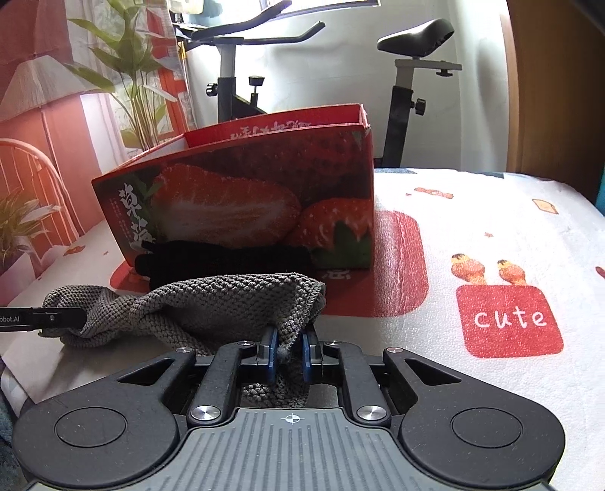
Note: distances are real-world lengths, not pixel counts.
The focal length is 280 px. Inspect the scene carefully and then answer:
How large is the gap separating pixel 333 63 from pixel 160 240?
1058 millimetres

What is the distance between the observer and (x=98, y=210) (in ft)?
1.831

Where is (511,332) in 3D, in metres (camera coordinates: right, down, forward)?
(0.172, 0.054, 0.164)

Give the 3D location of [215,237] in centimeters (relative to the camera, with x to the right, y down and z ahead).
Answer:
(-7.4, -2.6, 27.7)

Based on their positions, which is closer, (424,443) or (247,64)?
(424,443)

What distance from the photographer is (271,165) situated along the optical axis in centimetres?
21.9

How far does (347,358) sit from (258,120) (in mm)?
423

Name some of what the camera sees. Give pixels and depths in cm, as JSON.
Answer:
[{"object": "box", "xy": [242, 196], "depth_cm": 24.3}, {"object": "white sheet", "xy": [472, 227], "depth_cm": 28.6}, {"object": "cloth", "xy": [211, 302], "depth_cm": 14.0}]

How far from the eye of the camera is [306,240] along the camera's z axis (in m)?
0.256

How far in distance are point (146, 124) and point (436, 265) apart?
784mm

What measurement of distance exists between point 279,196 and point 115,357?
210 mm

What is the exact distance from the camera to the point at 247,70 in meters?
1.038

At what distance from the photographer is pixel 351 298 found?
237mm

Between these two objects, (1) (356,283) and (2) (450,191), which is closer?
(1) (356,283)

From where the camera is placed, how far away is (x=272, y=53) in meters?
0.961

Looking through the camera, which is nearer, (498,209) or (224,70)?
(498,209)

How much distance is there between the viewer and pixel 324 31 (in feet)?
2.778

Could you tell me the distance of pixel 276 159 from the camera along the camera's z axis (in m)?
0.215
